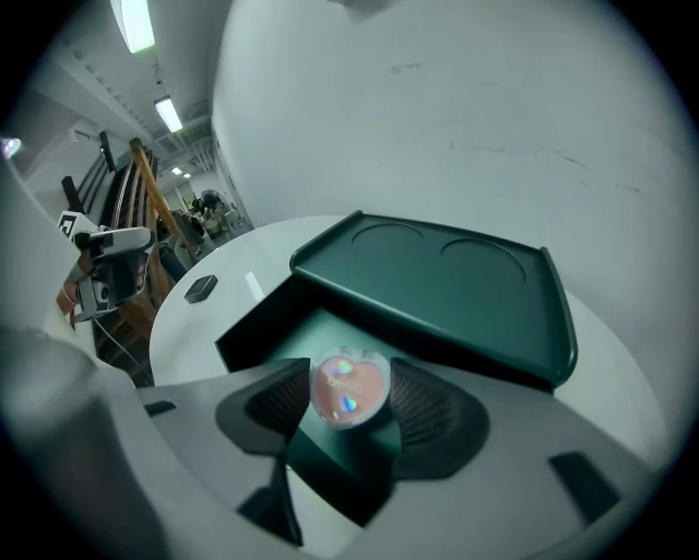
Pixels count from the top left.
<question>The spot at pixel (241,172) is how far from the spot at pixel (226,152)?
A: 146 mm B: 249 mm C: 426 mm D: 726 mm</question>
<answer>D</answer>
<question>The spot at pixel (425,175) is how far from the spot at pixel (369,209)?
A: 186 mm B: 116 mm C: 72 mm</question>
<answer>A</answer>
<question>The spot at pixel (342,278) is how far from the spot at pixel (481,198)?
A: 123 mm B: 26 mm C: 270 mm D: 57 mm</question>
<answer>C</answer>
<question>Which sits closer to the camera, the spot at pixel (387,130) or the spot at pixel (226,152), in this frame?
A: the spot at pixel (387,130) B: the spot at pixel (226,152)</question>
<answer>A</answer>
